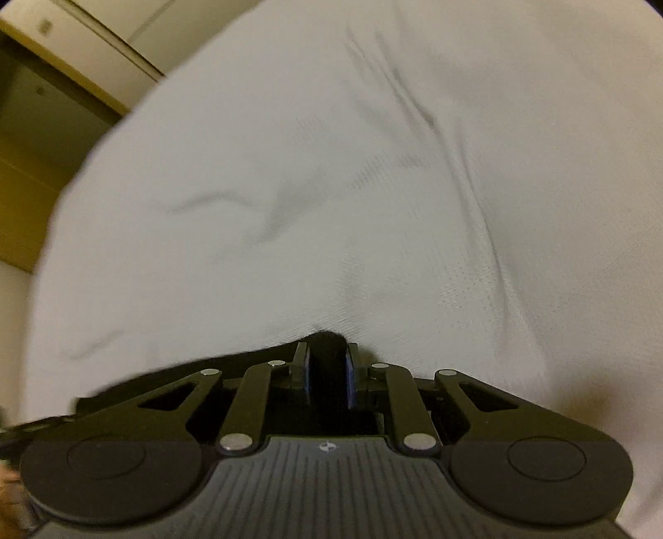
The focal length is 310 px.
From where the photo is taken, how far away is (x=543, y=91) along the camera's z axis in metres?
0.118

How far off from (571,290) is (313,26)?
1.488ft

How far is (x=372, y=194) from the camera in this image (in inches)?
8.13

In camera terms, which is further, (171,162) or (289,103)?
(171,162)

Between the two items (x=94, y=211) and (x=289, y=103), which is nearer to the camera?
(x=289, y=103)

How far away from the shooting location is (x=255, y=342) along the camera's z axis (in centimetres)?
22.7

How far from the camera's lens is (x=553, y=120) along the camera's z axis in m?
0.116

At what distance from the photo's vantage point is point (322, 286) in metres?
0.210

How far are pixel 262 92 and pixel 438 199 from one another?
11.09 inches

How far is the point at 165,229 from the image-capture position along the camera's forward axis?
34.0 cm

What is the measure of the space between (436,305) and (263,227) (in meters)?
0.156

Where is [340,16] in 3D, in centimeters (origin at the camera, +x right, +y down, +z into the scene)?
(1.3, -34.9, 29.4)

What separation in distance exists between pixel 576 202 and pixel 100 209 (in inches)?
29.86

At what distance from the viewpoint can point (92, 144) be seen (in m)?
1.903

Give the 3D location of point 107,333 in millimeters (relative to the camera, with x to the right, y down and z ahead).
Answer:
(-312, 69, 351)

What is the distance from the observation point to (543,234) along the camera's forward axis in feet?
0.419

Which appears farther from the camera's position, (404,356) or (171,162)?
(171,162)
